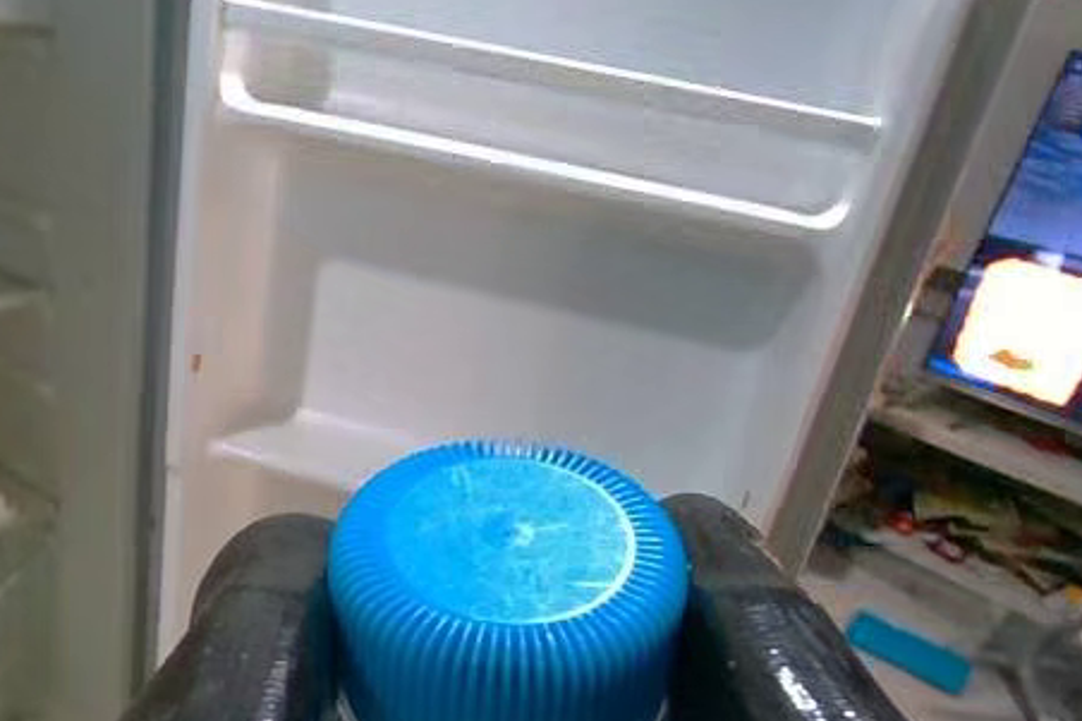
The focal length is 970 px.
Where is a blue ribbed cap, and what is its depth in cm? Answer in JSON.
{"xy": [506, 578], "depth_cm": 7.7}
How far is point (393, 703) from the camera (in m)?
0.077
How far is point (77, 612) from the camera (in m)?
0.807
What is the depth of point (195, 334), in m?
0.549
